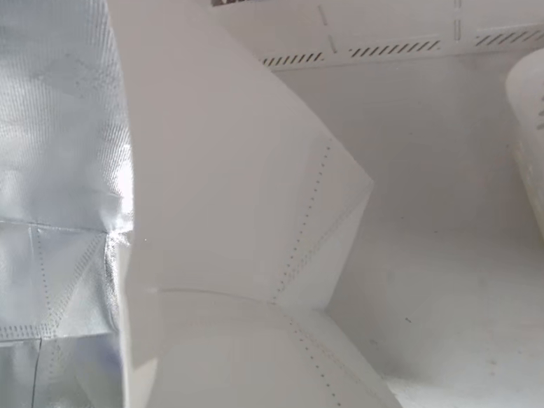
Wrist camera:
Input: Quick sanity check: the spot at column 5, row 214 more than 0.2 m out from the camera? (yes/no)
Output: Yes
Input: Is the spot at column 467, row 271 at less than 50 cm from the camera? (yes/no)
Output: Yes
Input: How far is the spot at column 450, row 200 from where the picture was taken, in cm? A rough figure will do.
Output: Around 37 cm
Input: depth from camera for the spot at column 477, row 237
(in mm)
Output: Around 359 mm
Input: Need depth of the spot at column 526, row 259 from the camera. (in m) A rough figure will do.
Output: Around 0.35 m
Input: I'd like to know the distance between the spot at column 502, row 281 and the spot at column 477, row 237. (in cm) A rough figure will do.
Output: Around 3 cm
